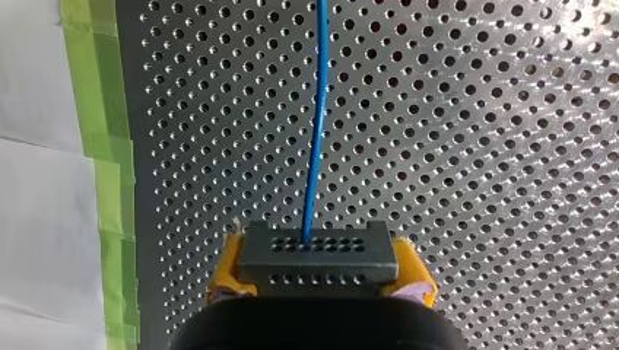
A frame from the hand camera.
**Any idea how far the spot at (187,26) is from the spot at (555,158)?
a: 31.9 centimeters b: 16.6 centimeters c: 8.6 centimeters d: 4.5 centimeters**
a: 31.9 centimeters

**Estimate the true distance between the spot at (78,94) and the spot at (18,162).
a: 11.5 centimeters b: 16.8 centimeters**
a: 11.5 centimeters

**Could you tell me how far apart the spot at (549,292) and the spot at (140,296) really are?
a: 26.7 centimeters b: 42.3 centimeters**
b: 42.3 centimeters

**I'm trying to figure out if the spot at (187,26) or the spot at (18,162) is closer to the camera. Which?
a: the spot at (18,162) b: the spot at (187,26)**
b: the spot at (187,26)

